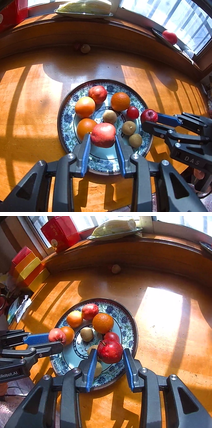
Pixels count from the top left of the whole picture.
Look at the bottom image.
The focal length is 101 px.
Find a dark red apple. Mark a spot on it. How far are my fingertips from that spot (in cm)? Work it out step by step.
Where the fingertips would meet: at (111, 352), depth: about 12.9 cm
Dark red apple: at (109, 350), depth: about 10.8 cm
Forward = object depth - fingertip depth = 10.8 - 12.9 = -2.1 cm
Right of the fingertips: about -0.2 cm
Down from the fingertips: about -0.8 cm
Distance = sqrt(forward^2 + right^2 + down^2) = sqrt((-2.1)^2 + (-0.2)^2 + (-0.8)^2) = 2.3 cm
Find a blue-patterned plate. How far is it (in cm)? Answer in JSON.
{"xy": [130, 320], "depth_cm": 16.5}
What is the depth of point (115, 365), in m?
0.146
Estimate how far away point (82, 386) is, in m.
0.065
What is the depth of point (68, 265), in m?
0.366
